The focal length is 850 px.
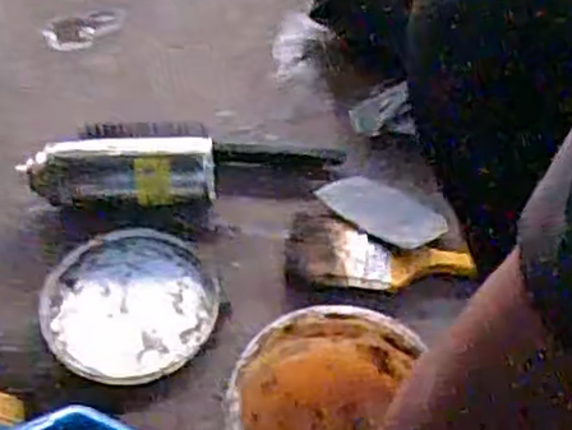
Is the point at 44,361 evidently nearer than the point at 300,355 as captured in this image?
No

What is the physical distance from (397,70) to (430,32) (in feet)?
0.190

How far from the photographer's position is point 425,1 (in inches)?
36.41

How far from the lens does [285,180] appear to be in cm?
84.5

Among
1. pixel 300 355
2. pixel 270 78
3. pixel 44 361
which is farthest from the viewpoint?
pixel 270 78

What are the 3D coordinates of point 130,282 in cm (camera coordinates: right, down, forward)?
(-14.3, 6.3, 78.9)

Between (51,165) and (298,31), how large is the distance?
1.091 ft

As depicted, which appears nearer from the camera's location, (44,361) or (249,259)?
(44,361)

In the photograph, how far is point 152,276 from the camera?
2.604 ft

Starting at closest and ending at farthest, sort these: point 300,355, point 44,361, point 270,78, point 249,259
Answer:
point 300,355 < point 44,361 < point 249,259 < point 270,78

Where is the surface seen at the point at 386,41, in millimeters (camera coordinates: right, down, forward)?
(114, -197, 962)

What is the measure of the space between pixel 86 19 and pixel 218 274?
387mm

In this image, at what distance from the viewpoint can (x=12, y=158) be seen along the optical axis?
0.924 meters

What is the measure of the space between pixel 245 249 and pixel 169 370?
0.471 ft

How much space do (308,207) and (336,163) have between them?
6.1 centimetres

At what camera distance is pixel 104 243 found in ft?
2.663

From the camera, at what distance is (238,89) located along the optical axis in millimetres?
991

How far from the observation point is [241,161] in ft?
2.769

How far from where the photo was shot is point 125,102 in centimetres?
99.9

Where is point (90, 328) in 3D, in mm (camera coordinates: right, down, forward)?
(-174, 101, 758)

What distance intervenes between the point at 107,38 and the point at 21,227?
0.276 metres

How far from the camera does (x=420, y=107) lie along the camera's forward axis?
88.1cm

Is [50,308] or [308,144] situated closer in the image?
[50,308]
